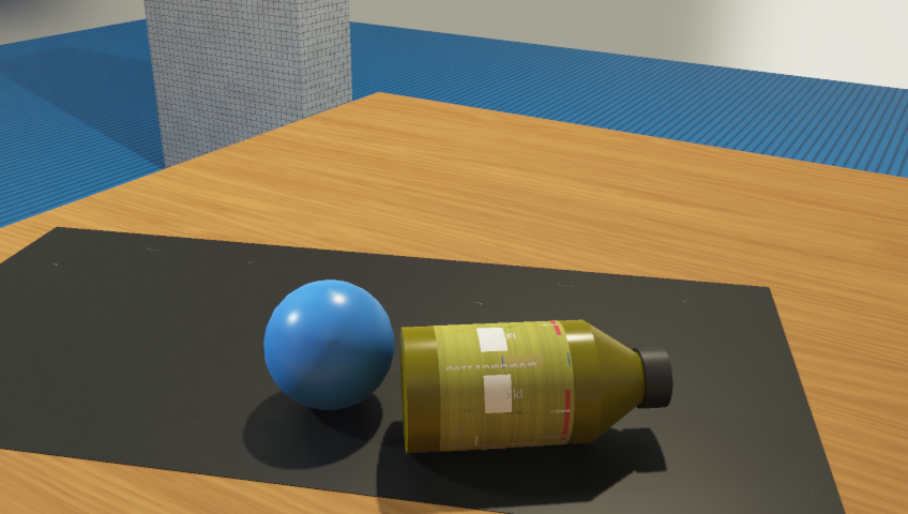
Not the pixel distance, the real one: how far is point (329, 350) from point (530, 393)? 99 mm
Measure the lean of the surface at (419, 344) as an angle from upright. 77 degrees
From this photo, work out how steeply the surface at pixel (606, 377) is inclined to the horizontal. 62 degrees
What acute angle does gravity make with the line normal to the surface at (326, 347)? 63 degrees
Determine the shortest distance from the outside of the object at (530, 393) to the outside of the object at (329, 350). 4 mm
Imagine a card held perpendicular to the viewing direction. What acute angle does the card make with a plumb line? 25 degrees
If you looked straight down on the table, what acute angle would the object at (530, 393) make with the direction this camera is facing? 83 degrees
